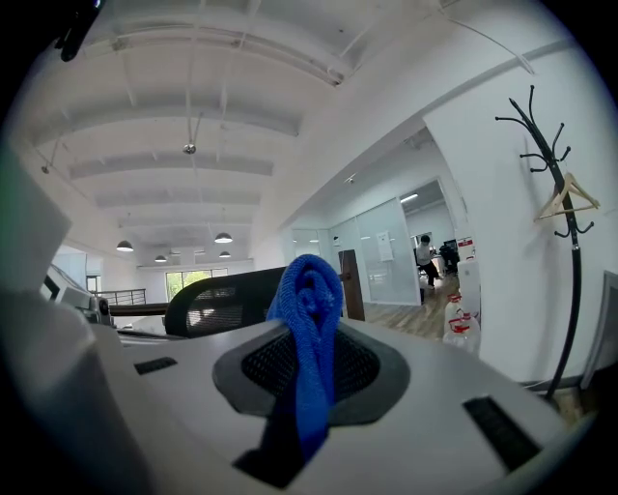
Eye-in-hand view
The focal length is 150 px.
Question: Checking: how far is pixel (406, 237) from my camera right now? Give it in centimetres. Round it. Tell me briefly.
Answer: The camera sees pixel (406, 237) at a depth of 281 cm.

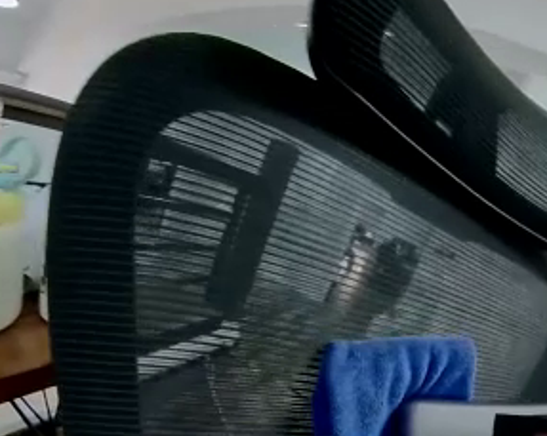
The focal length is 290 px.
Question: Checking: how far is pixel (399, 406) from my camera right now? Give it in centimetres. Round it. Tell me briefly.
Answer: The camera sees pixel (399, 406) at a depth of 12 cm.

